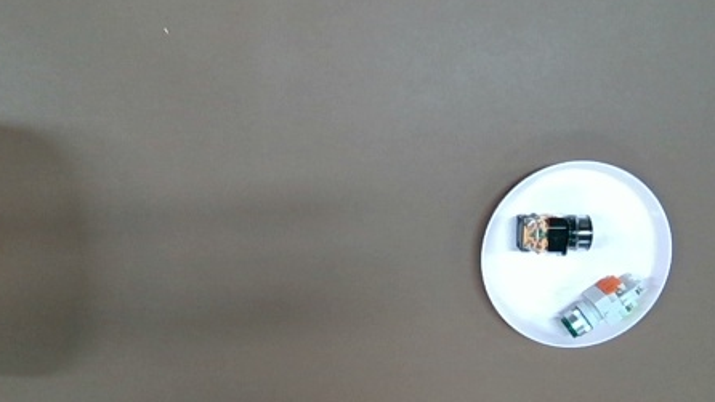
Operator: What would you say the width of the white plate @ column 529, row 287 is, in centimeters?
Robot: 18.5 cm.
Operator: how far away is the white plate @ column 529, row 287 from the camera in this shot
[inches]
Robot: 24.3 in.
